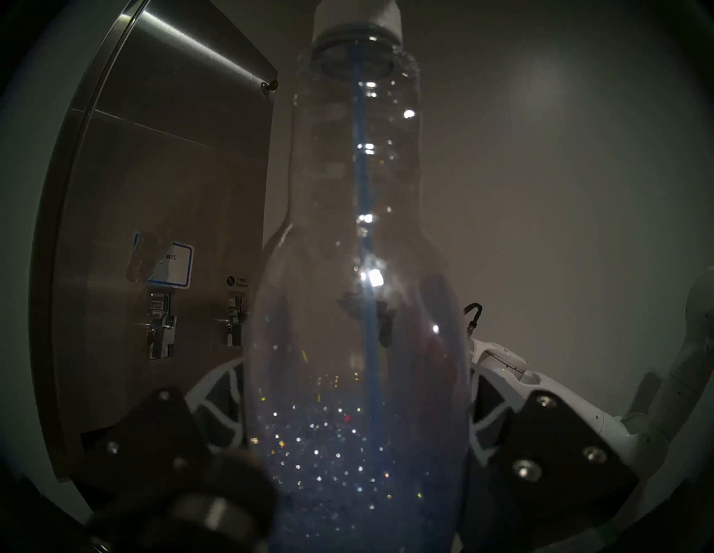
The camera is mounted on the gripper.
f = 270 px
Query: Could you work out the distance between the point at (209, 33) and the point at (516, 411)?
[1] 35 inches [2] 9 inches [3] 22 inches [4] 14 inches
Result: 3
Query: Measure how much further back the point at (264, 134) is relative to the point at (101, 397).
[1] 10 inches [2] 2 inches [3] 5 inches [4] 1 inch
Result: 1
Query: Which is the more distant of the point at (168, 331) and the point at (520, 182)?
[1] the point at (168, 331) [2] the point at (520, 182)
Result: 2
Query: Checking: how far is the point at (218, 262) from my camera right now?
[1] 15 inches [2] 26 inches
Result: 1
